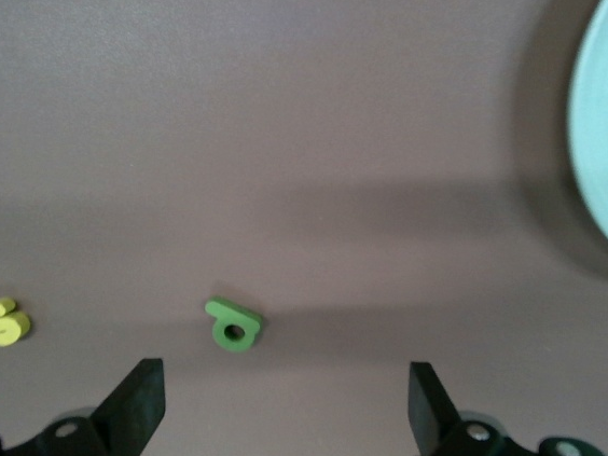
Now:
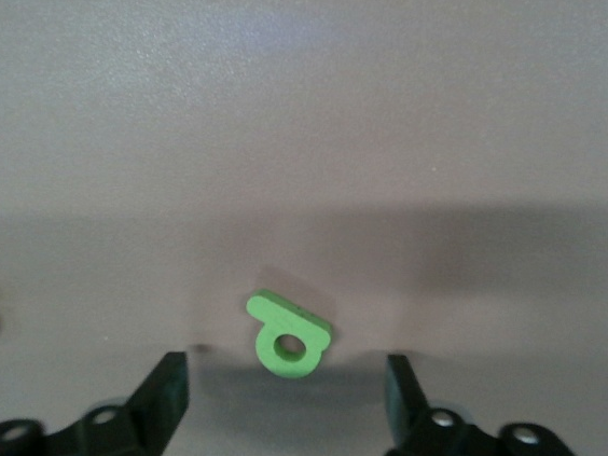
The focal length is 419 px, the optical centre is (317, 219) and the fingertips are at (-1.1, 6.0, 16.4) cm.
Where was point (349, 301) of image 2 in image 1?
[272, 301]
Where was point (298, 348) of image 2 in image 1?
[240, 332]
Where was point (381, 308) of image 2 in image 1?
[294, 300]
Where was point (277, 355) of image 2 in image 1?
[226, 338]
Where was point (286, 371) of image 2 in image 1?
[233, 348]
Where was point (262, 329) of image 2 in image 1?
[216, 322]
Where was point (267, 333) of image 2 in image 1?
[219, 325]
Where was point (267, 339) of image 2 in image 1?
[219, 328]
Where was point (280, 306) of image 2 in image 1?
[227, 307]
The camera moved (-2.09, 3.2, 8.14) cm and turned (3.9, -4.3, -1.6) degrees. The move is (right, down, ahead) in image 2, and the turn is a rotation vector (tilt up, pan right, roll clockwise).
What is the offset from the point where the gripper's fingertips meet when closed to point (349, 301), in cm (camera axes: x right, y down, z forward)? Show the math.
In image 1: (272, 301)
Lens distortion: small
With the camera's turn undone = (272, 301) rotated by (-3.9, 4.3, 1.6) degrees = (300, 330)
Disparity in x = 300 - 349 = -49 px
Pixels from centre = 300 - 317 = -17 px
Depth = (focal length × move right - pixels from centre × move ahead) / disparity = (419 × (-2.09) - (-17) × 8.14) / (-49) = (-875.71 - (-138.38)) / (-49) = -737.33 / (-49) = 15.0 cm
Right of the camera = (x - centre x) × depth / focal length = (349 - 317) × 15.0 / 419 = 1.1 cm
Down from the camera = (y - centre y) × depth / focal length = (301 - 219) × 15.0 / 419 = 2.9 cm
From the fingertips = (right, down, depth) - fingertips = (1.1, 2.9, 15.0) - (-1.1, 6.0, 16.4) = (2.2, -3.1, -1.4) cm
Between the fingers? no
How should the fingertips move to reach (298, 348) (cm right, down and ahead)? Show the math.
In image 1: (240, 332)
Lens distortion: small
With the camera's turn undone = (240, 332) rotated by (-3.9, 4.3, 1.6) degrees = (267, 360)
Disparity in x = 267 - 298 = -31 px
Pixels from centre = 267 - 317 = -50 px
Depth = (focal length × move right - pixels from centre × move ahead) / disparity = (419 × (-2.09) - (-50) × 8.14) / (-31) = (-875.71 - (-407)) / (-31) = -468.71 / (-31) = 15.1 cm
Right of the camera = (x - centre x) × depth / focal length = (298 - 317) × 15.1 / 419 = -0.7 cm
Down from the camera = (y - centre y) × depth / focal length = (348 - 219) × 15.1 / 419 = 4.6 cm
From the fingertips = (right, down, depth) - fingertips = (-0.7, 4.6, 15.1) - (-1.1, 6.0, 16.4) = (0.4, -1.4, -1.3) cm
Between the fingers? maybe
